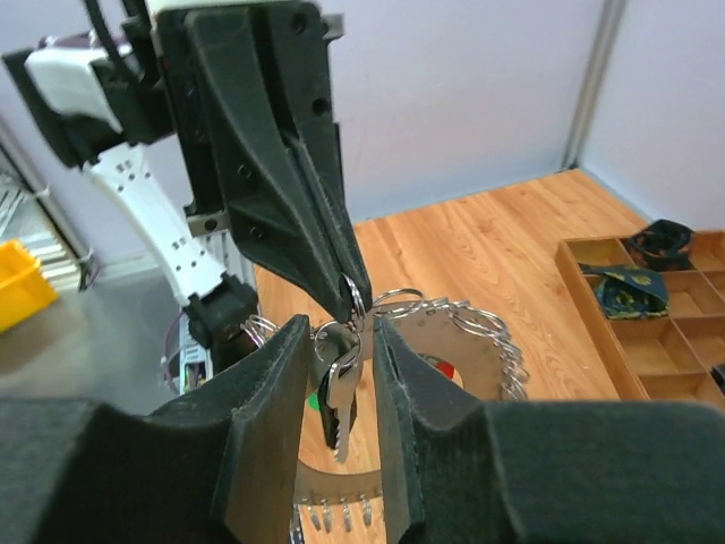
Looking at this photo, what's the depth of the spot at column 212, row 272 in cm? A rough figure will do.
Approx. 54 cm.
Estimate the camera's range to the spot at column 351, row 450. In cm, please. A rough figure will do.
Approx. 54 cm.
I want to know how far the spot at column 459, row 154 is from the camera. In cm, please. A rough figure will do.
Approx. 91 cm.
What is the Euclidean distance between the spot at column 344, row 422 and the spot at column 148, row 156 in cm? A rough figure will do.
Approx. 70 cm.
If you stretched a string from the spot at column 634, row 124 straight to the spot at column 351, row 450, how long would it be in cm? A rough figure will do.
Approx. 77 cm.
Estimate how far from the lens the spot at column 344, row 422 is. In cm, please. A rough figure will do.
Approx. 18 cm.
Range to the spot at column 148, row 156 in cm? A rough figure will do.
Approx. 73 cm.
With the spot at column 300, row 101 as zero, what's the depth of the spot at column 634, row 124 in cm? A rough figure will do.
Approx. 64 cm.
